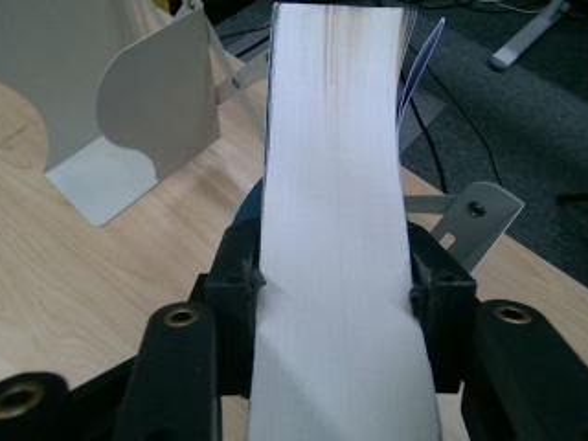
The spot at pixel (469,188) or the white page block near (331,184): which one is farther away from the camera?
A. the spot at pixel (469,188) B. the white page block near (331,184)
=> A.
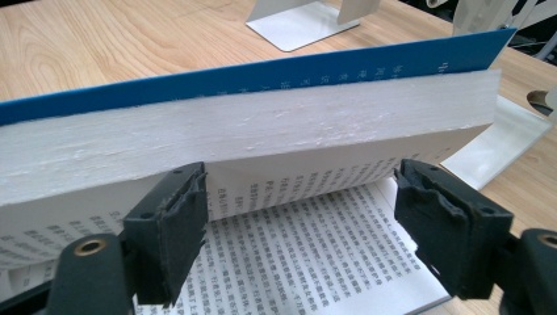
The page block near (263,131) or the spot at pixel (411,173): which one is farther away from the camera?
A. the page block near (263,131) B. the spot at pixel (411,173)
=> A.
